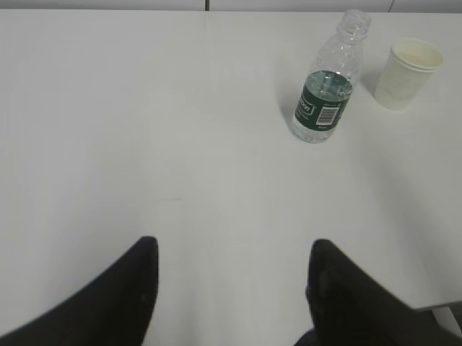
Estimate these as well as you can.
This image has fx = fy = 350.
Alignment to the bottle at pixel (326, 86), two components please: lateral and vertical. A rough figure will do. -> right: 101mm, up: 9mm
How far forward is the bottle at pixel (326, 86), measured from the fingertips along where the gripper points? A rough figure will do. -> approx. 295mm
